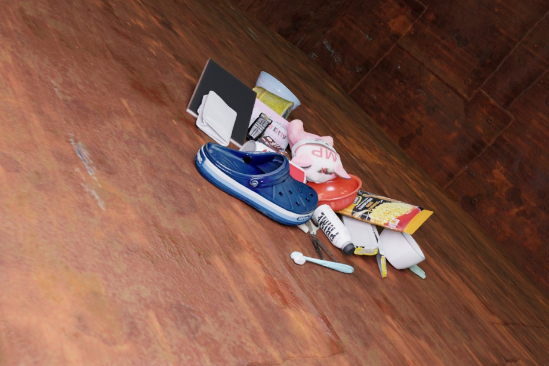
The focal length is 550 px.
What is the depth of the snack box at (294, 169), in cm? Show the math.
Opposite edges: (262, 136), (307, 181)
Physical size ≈ 14.3 cm
Size in the image = √((307 − 262)² + (181 − 136)²) = 64 px
Distance from the camera = focal length × physical size / size in the image = 550 × 14.3 / 64 = 122.9 cm
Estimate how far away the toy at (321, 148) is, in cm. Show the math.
Opposite edges: (297, 119), (326, 181)
Physical size ≈ 15.5 cm
Size in the image = √((326 − 297)² + (181 − 119)²) = 68 px
Distance from the camera = focal length × physical size / size in the image = 550 × 15.5 / 68 = 125.4 cm
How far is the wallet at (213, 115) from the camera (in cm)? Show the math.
Opposite edges: (210, 90), (226, 146)
Physical size ≈ 11.8 cm
Size in the image = √((226 − 210)² + (146 − 90)²) = 58 px
Distance from the camera = focal length × physical size / size in the image = 550 × 11.8 / 58 = 111.9 cm
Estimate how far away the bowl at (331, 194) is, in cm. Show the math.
Opposite edges: (311, 187), (360, 179)
Physical size ≈ 10.9 cm
Size in the image = √((360 − 311)² + (187 − 179)²) = 50 px
Distance from the camera = focal length × physical size / size in the image = 550 × 10.9 / 50 = 119.9 cm
